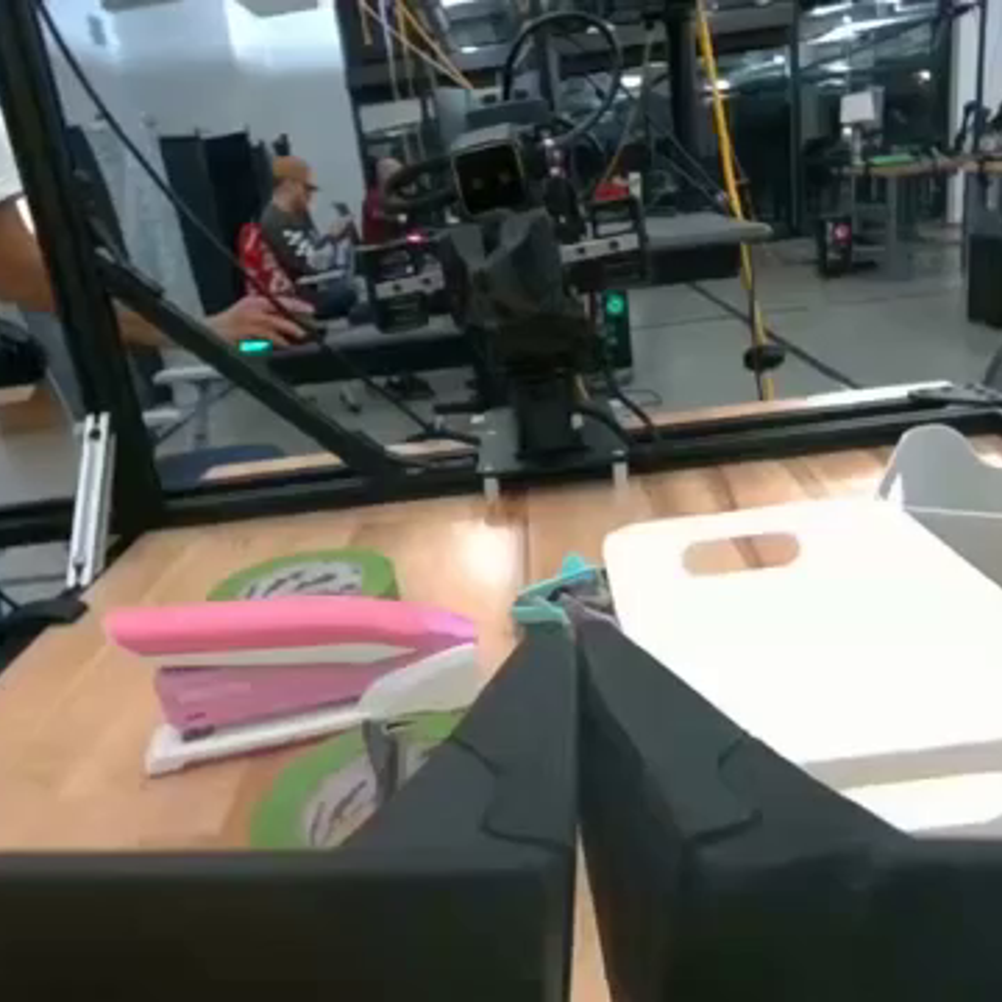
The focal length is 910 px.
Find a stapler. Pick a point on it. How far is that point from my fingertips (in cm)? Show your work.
Where the fingertips would meet: at (576, 660), depth ≈ 10.9 cm
Stapler: at (282, 669), depth ≈ 42.7 cm
Forward = object depth - fingertip depth = 42.7 - 10.9 = 31.8 cm
Right of the fingertips ≈ -10.8 cm
Down from the fingertips ≈ 5.8 cm
Total distance = sqrt(forward^2 + right^2 + down^2) = sqrt(31.8^2 + (-10.8)^2 + 5.8^2) = 34.1 cm
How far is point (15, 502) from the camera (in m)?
0.85
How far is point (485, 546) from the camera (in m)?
0.65
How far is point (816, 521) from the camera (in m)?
0.43
